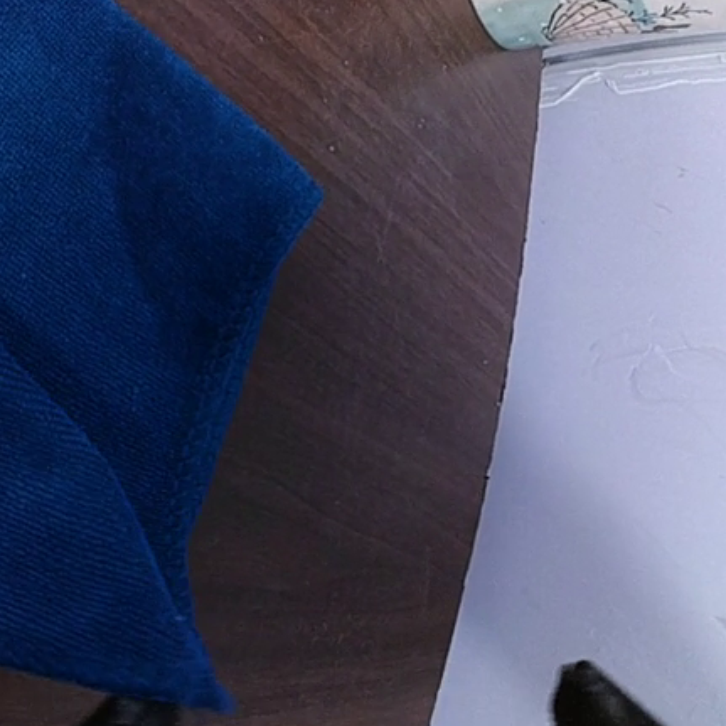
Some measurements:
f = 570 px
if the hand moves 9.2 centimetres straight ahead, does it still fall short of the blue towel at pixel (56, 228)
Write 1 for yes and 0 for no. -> 0
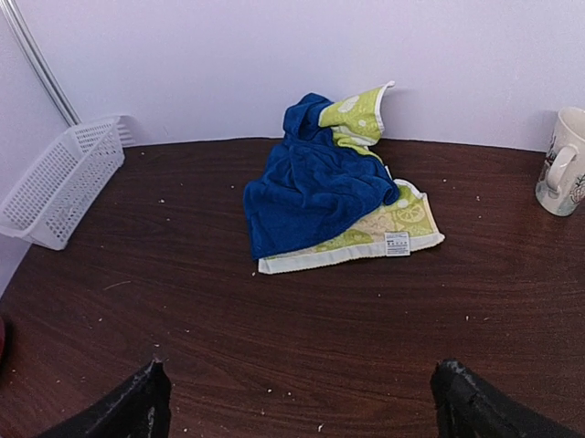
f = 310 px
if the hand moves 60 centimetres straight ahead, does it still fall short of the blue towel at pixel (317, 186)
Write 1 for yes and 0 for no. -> 0
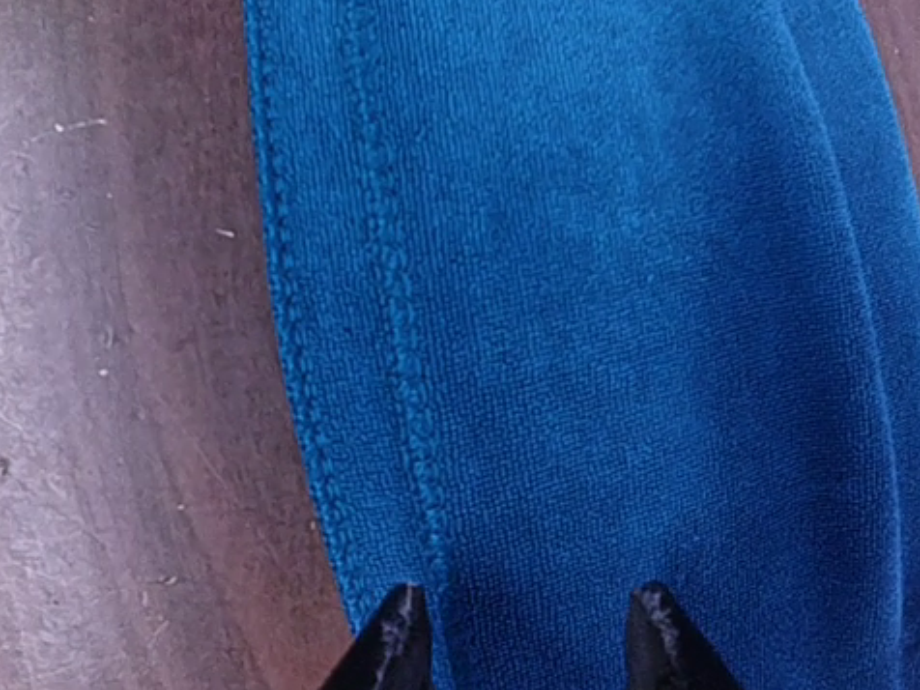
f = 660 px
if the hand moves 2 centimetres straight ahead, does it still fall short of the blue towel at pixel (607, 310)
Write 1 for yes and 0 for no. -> 1
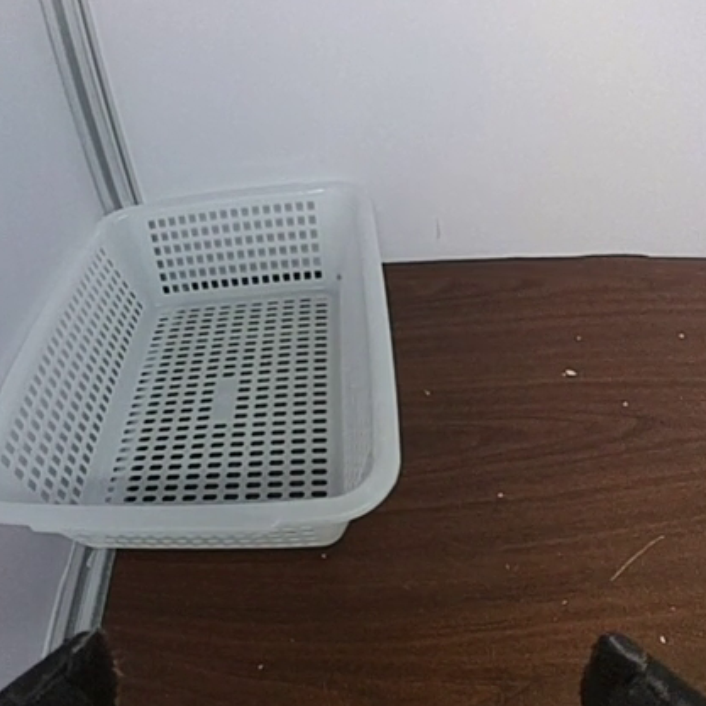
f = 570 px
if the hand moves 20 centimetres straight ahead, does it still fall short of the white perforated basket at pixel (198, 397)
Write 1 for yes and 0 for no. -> 1
